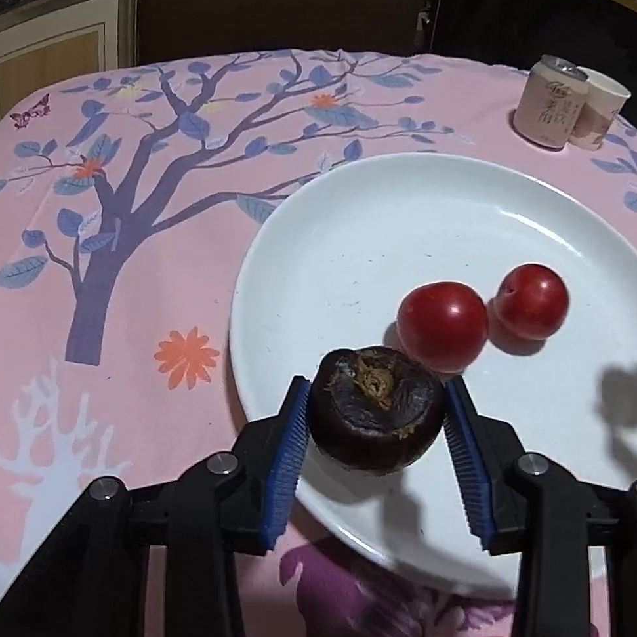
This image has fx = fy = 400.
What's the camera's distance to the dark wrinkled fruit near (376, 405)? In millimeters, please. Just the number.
107

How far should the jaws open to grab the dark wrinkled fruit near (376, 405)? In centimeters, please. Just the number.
3.8

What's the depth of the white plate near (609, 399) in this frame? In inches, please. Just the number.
7.5

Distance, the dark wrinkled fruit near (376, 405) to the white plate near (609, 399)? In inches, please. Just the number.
6.2

